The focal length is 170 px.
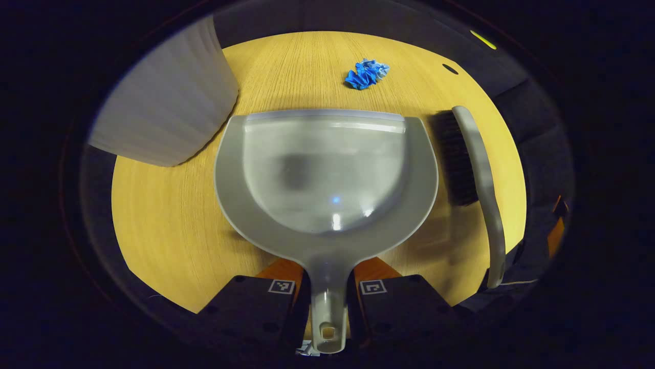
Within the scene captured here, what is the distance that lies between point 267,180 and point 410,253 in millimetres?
179

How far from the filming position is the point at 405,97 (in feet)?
0.584

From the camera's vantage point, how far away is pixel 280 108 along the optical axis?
6.70 inches

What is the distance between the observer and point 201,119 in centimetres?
11.7

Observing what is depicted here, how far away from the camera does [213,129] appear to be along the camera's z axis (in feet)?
0.483

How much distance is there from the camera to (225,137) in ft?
0.407

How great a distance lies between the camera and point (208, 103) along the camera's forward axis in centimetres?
11.0

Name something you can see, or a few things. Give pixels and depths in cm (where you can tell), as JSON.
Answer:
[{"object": "grey broom", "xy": [478, 174]}, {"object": "white garbage bin", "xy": [169, 102]}, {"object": "wooden desktop", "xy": [169, 230]}, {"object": "grey dustpan", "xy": [327, 169], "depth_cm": 15.4}]

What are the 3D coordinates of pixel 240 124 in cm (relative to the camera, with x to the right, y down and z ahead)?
(-8.8, -7.3, 13.9)

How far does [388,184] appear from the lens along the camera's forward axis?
6.08 inches

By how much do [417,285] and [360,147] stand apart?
0.140 m

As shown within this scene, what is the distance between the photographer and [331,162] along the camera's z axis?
154 millimetres

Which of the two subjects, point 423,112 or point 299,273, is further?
point 423,112

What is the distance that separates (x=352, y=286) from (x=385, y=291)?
21 millimetres

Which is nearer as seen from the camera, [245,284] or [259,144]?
[245,284]

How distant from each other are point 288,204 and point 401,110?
18.8 centimetres

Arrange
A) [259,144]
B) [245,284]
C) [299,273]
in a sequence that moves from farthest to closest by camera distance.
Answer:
[259,144], [299,273], [245,284]

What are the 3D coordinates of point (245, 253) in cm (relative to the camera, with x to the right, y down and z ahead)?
(-9.0, 8.2, 15.1)
